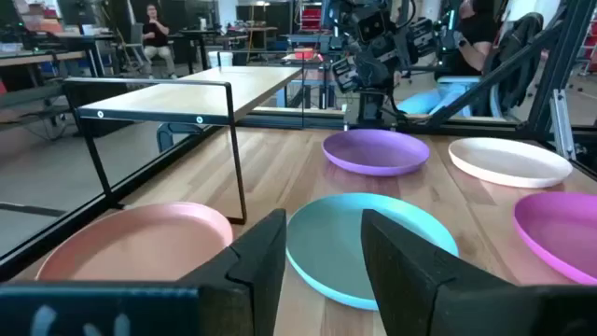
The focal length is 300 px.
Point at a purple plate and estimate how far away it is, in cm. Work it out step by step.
Position in the image: (369, 152)
Endpoints: (325, 153), (428, 153)
Size in pixels = 428 - 325 = 103 px
Actual size ≈ 18.8 cm
Depth = focal length · actual size / size in pixels = 300 · 18.8 / 103 = 54.8 cm
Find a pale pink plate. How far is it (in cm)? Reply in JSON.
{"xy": [152, 242], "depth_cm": 36.2}
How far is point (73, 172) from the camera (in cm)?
257.5
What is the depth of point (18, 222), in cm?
190.4
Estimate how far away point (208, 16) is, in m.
4.801
